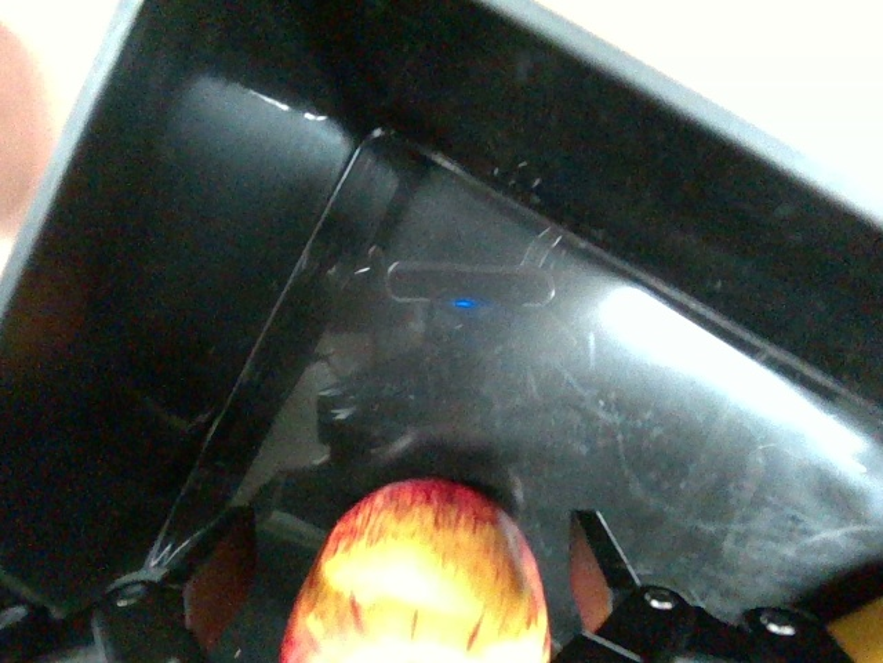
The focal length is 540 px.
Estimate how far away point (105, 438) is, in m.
0.124
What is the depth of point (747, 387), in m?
0.169
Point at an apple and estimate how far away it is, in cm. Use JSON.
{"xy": [415, 582], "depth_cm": 11.4}
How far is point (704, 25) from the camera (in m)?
0.160
